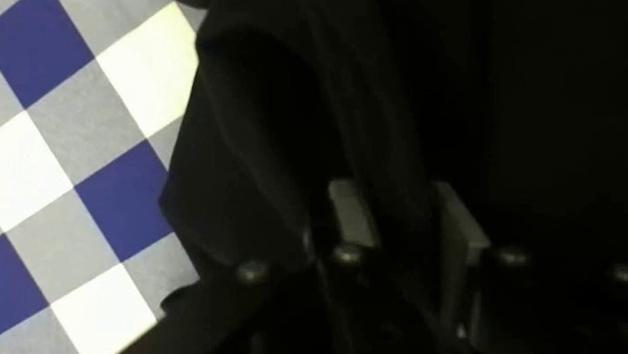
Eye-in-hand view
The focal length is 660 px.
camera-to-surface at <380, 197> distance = 0.159 m
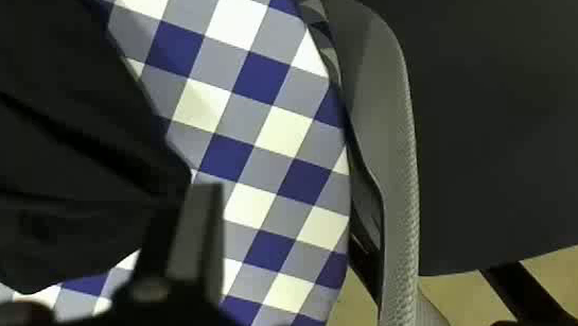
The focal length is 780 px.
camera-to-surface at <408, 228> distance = 0.520 m
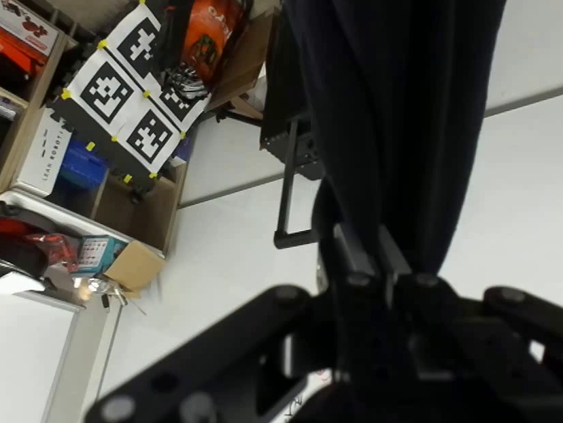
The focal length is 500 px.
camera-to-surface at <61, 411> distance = 1.980 m
